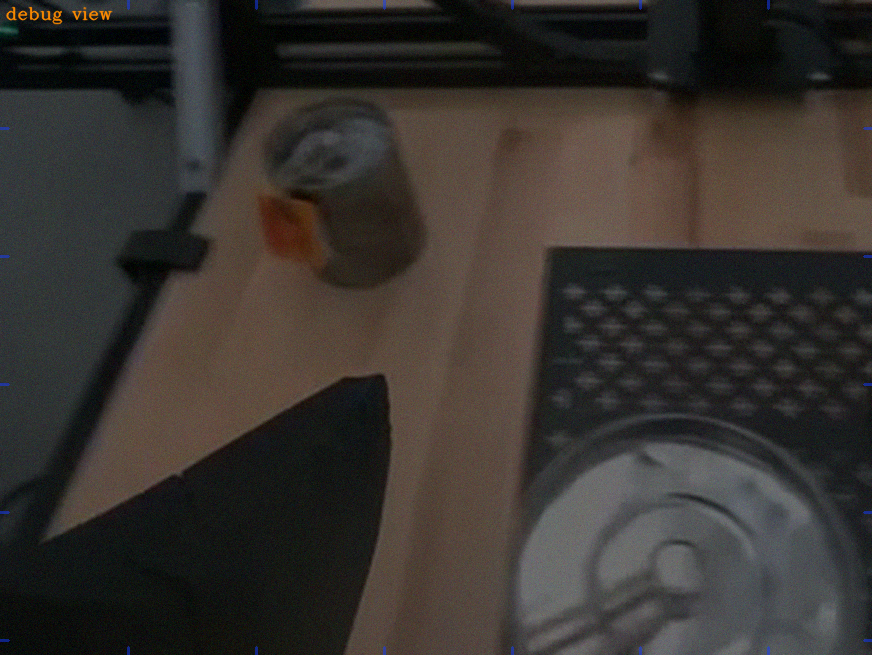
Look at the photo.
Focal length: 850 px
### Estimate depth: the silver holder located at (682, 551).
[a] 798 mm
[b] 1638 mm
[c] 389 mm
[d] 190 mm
[d]

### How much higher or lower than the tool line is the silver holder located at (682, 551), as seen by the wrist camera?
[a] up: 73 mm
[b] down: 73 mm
[b]

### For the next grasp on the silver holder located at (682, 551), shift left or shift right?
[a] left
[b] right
[b]

